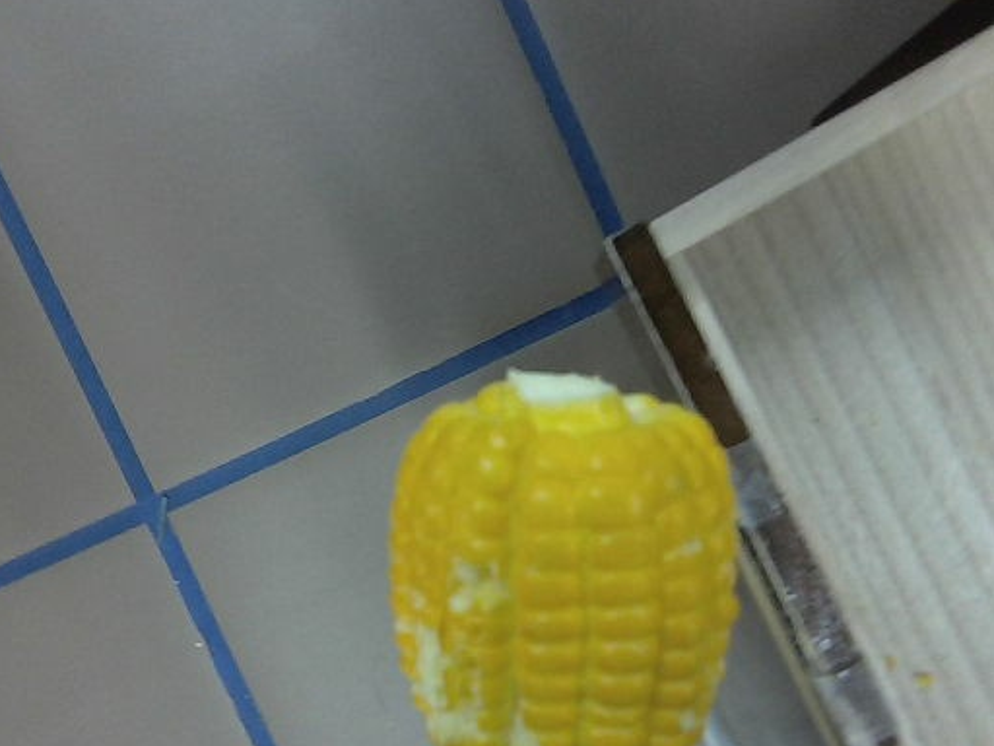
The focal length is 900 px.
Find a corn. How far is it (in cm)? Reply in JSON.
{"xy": [565, 521], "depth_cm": 11.1}
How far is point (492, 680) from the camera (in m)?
0.12
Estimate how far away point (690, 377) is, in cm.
21.3
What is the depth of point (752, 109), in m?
0.39
